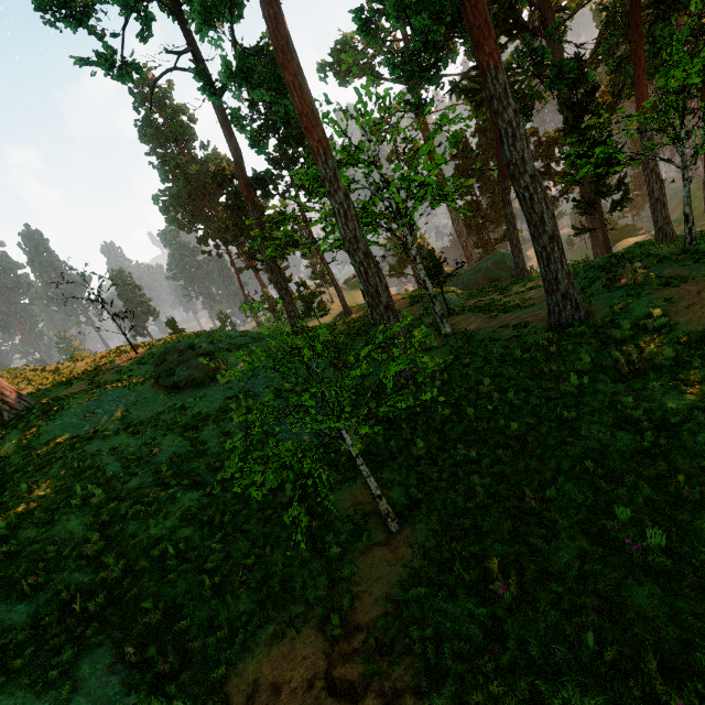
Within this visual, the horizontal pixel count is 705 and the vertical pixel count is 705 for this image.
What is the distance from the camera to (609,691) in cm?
409

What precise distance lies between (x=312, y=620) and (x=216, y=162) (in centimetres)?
5981

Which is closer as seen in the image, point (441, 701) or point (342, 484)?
point (441, 701)

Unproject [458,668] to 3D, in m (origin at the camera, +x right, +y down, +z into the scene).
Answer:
(1.48, 4.41, 4.92)

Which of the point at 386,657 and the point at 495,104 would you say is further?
the point at 495,104

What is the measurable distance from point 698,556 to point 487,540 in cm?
291

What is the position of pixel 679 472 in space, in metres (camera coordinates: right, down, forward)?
(5.77, 2.11, 6.23)

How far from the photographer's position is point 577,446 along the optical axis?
7.79 metres

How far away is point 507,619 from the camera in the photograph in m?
5.19

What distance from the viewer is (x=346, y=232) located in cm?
1267

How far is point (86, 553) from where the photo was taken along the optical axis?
8266mm

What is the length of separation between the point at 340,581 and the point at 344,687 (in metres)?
1.75

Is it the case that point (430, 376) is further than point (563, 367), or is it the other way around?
point (430, 376)

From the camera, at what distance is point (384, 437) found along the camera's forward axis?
1138cm

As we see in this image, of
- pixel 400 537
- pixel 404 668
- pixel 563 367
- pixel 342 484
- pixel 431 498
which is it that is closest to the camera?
pixel 404 668

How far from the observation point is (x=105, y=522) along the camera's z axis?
8977 mm

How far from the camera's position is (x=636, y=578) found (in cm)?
502

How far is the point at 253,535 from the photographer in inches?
323

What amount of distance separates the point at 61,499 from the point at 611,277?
21863 mm

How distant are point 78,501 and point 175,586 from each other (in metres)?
4.04

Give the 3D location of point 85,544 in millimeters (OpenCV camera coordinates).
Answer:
(-6359, 4576, 8391)

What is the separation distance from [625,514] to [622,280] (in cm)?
1304

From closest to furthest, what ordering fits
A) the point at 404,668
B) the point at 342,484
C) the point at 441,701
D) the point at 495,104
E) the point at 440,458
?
1. the point at 441,701
2. the point at 404,668
3. the point at 440,458
4. the point at 342,484
5. the point at 495,104
